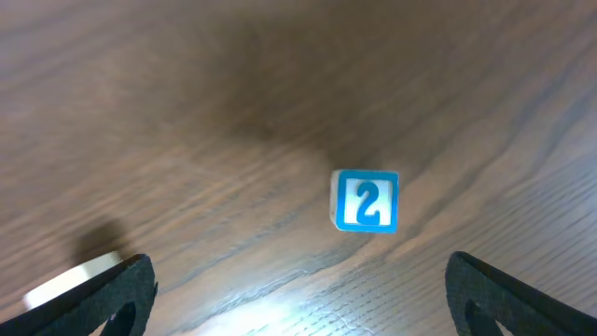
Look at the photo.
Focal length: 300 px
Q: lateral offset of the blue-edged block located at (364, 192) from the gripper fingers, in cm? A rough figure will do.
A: 3 cm to the right, more or less.
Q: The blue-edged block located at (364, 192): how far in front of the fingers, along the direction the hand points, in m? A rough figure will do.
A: Something like 0.06 m.
